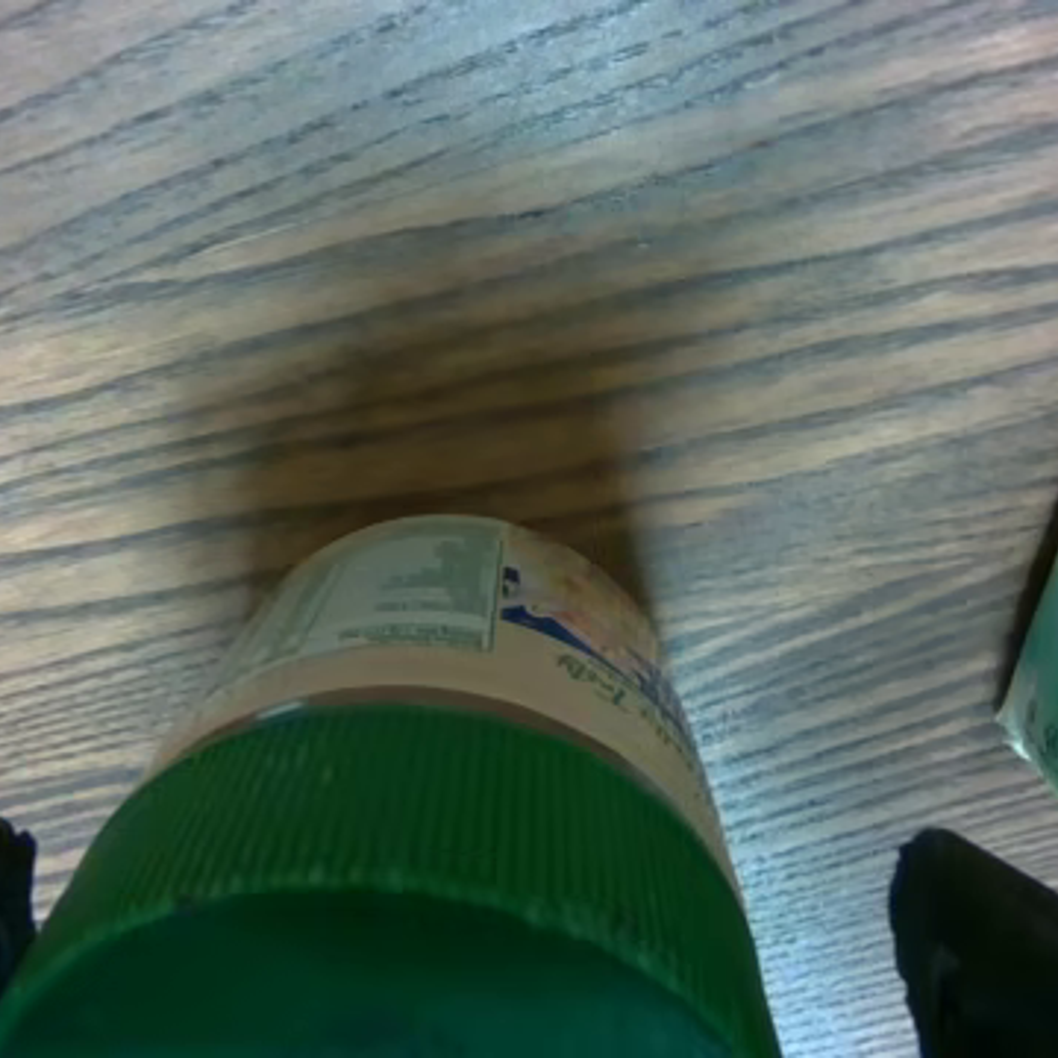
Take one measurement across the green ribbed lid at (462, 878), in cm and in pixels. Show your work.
Actual size: about 5.2 cm
Edge pixels: (74, 880), (720, 878)
Size in the image = sqrt((720 - 74)^2 + (880 - 878)^2) = 646 px
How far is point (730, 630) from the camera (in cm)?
14.6
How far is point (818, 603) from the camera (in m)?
0.144
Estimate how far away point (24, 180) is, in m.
0.130
